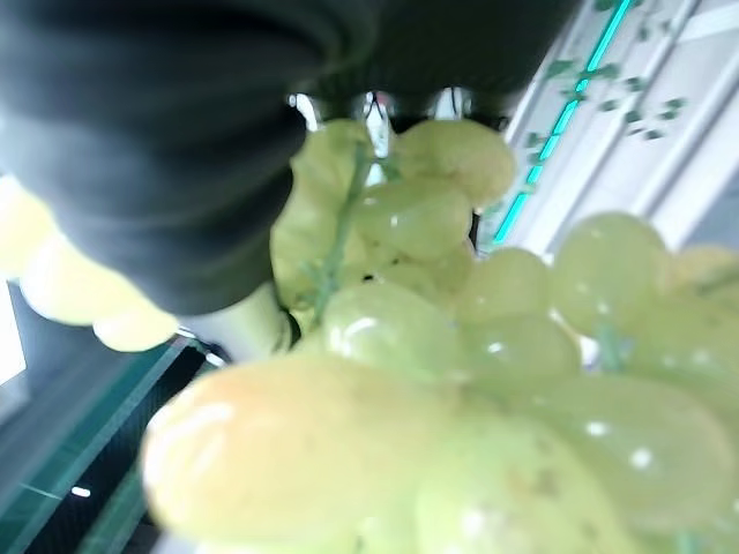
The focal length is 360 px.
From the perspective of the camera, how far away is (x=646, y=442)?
0.075m

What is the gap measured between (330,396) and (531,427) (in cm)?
4.4

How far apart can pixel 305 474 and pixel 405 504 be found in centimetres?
2.8

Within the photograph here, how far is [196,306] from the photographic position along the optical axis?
0.308 ft

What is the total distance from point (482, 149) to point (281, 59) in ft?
0.221

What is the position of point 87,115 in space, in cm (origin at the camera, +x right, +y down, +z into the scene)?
(-3.7, -2.4, 5.1)

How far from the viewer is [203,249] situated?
72 millimetres

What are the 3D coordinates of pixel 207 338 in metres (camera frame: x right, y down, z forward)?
(-0.041, 0.013, 0.103)

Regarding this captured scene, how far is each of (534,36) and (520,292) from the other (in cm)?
6.0

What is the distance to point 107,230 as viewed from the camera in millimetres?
63

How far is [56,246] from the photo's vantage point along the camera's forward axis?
10.1 cm

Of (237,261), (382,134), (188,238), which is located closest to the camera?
(188,238)

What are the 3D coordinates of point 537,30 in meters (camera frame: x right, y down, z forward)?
(0.040, -0.057, 0.080)

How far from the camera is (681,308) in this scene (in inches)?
3.66

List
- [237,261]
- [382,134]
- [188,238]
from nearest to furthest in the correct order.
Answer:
[188,238]
[237,261]
[382,134]

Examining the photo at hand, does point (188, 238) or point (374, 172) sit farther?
point (374, 172)

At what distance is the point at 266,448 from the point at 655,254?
0.105 m

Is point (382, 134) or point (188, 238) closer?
point (188, 238)

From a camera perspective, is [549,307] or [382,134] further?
[382,134]

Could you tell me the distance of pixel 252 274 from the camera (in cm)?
9.3

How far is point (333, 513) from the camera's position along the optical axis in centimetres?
7.5

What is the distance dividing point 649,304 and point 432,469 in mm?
70

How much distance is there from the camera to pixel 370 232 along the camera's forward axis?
0.113m
